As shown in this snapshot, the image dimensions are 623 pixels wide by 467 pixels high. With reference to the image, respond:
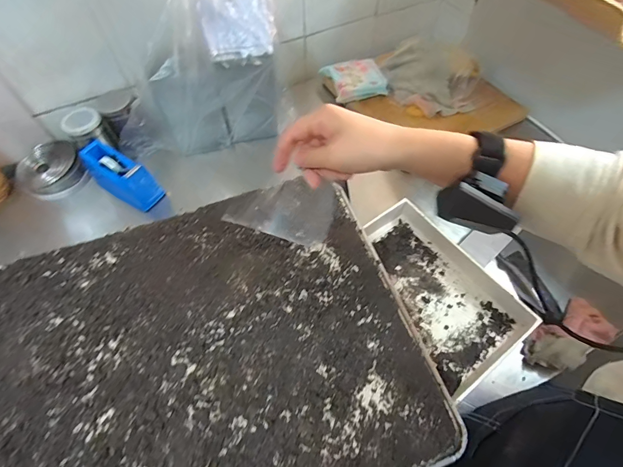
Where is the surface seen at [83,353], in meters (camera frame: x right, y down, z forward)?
(-0.240, 0.126, 0.353)

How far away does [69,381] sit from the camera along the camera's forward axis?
0.338 meters

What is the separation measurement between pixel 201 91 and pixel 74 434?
0.530 meters

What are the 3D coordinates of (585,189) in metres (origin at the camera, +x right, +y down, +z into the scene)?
(0.236, -0.038, 0.290)

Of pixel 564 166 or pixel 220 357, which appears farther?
pixel 220 357

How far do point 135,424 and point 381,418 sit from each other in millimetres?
232

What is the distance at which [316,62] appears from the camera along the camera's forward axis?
845 millimetres

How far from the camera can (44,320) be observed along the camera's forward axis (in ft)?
1.214

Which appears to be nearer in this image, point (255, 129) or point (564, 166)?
point (564, 166)

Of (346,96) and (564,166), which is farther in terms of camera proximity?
(346,96)

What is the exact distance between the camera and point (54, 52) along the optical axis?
0.598m

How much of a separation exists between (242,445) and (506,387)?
0.386 metres

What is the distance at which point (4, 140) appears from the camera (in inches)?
25.67

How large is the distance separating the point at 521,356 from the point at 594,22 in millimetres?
462

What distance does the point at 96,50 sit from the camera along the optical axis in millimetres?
627

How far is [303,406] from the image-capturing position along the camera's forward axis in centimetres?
32.4

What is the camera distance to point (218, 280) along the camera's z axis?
0.389 m

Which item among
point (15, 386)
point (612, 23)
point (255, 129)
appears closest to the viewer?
point (15, 386)

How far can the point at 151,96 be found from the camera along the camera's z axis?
0.599 metres

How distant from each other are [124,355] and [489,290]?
0.526 metres

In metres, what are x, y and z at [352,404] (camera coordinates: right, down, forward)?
(0.040, 0.166, 0.325)

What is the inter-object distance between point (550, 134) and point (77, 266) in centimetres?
92.6

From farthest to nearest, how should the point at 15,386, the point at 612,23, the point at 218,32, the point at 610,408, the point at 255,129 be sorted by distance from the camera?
the point at 255,129 > the point at 218,32 > the point at 612,23 > the point at 15,386 > the point at 610,408
